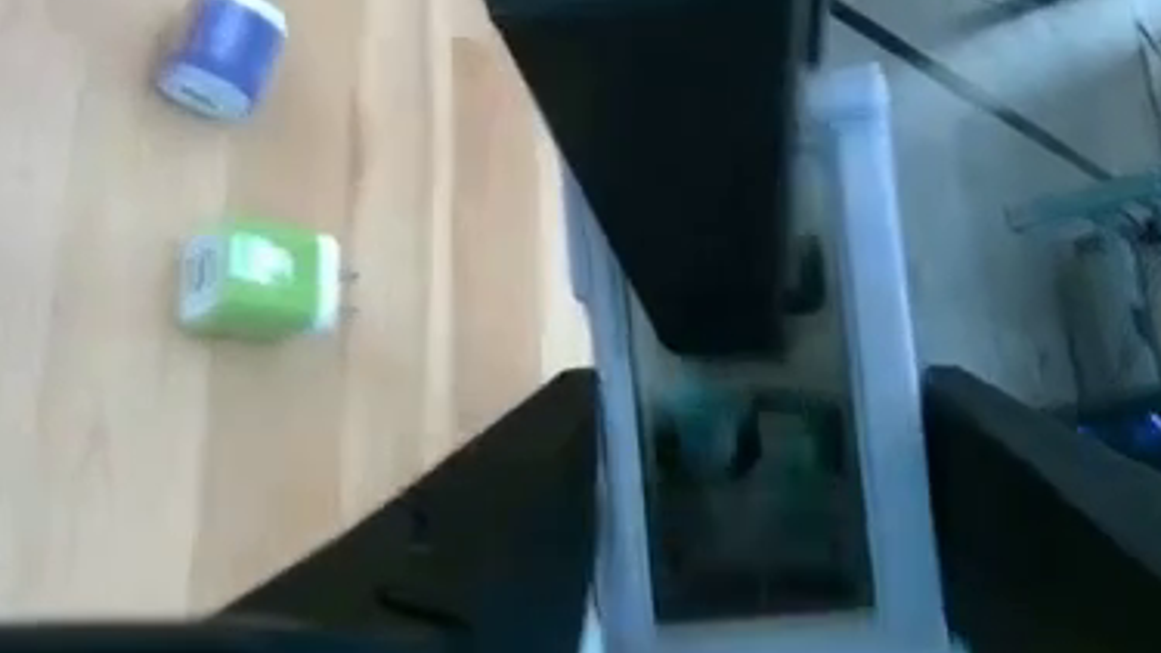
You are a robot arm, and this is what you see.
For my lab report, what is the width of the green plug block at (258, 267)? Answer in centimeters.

roughly 4.7 cm

